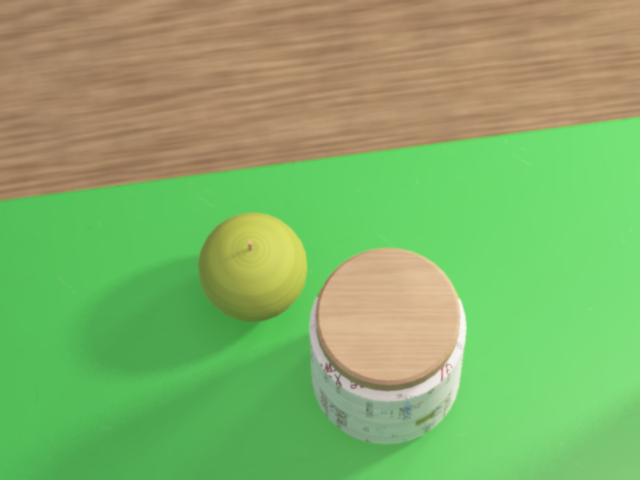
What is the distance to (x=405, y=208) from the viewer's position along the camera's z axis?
1462mm

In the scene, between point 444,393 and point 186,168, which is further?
point 186,168

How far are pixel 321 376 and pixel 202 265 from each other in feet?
0.349

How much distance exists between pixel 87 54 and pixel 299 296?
1118 millimetres

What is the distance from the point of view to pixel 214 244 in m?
1.399

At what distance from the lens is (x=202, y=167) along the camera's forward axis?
2464 millimetres

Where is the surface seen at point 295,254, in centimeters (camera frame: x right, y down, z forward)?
(-1.4, 0.8, 140.0)

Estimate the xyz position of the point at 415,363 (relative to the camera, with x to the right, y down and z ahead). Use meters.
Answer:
(0.052, 0.067, 1.313)

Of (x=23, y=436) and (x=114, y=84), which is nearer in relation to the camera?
(x=23, y=436)

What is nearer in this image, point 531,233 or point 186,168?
point 531,233

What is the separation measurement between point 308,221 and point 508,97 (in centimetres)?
105.7

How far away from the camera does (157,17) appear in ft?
8.294

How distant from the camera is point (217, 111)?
2.487 meters

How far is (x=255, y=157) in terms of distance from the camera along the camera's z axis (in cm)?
246.7

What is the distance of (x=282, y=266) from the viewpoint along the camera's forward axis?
54.81 inches

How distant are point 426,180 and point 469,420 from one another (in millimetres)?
154

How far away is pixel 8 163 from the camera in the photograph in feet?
8.098

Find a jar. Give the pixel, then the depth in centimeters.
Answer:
(386, 346), 131.7 centimeters
